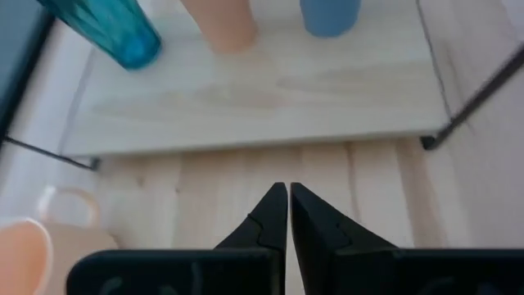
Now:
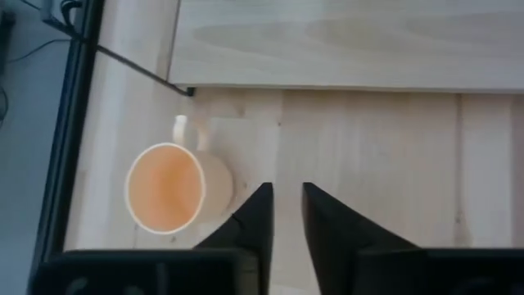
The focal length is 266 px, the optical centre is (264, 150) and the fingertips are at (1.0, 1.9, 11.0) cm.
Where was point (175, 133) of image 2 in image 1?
[40, 206]
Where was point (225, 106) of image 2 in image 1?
[126, 178]
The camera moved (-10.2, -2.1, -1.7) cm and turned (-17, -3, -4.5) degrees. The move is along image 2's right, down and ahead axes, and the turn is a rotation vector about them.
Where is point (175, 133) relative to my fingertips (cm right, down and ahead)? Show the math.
In image 1: (40, 206)
Lens distortion: small
Without the rotation = (40, 206) rotated by (17, 3, 4.5) degrees = (64, 109)
Disparity in x = 64 − 175 = -111 px
Pixels from centre = 64 − 264 = -200 px
Depth = (focal length × move right − pixels from centre × move ahead) ÷ disparity = (266 × (-10.2) − (-200) × (-1.7)) ÷ (-111) = (-2713.2 − 340) ÷ (-111) = -3053.2 ÷ (-111) = 27.5 cm
Right of the camera = (x − centre x) × depth ÷ focal length = (175 − 264) × 27.5 ÷ 266 = -9.2 cm
Down from the camera = (y − centre y) × depth ÷ focal length = (133 − 150) × 27.5 ÷ 266 = -1.8 cm
Offset = (right, down, depth) − fingertips = (-9.2, -1.8, 27.5) − (1.0, 1.9, 11.0) = (-10.2, -3.7, 16.5) cm
Between the fingers? no
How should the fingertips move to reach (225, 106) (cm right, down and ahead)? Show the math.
In image 1: (126, 178)
Lens distortion: small
Without the rotation = (126, 178) rotated by (17, 3, 4.5) degrees = (142, 88)
Disparity in x = 142 − 225 = -83 px
Pixels from centre = 142 − 264 = -122 px
Depth = (focal length × move right − pixels from centre × move ahead) ÷ disparity = (266 × (-10.2) − (-122) × (-1.7)) ÷ (-83) = (-2713.2 − 207.4) ÷ (-83) = -2920.6 ÷ (-83) = 35.2 cm
Right of the camera = (x − centre x) × depth ÷ focal length = (225 − 264) × 35.2 ÷ 266 = -5.2 cm
Down from the camera = (y − centre y) × depth ÷ focal length = (106 − 150) × 35.2 ÷ 266 = -5.8 cm
Offset = (right, down, depth) − fingertips = (-5.2, -5.8, 35.2) − (1.0, 1.9, 11.0) = (-6.2, -7.7, 24.2) cm
Between the fingers? no
